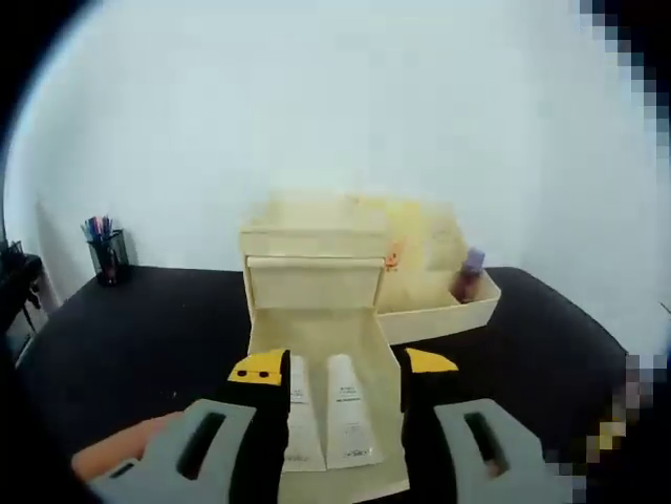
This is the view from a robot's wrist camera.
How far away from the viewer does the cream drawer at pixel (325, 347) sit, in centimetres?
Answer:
21.5 centimetres from the camera.
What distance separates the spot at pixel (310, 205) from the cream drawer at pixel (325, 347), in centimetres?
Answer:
Estimated: 21.0 centimetres.
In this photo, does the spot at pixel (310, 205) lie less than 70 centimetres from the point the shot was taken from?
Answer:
Yes
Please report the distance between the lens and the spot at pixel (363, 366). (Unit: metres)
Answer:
Somewhere near 0.193 metres.
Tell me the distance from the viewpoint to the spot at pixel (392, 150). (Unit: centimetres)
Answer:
Around 37.0 centimetres.
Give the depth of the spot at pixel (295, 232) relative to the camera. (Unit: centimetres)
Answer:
It's about 18.4 centimetres away.
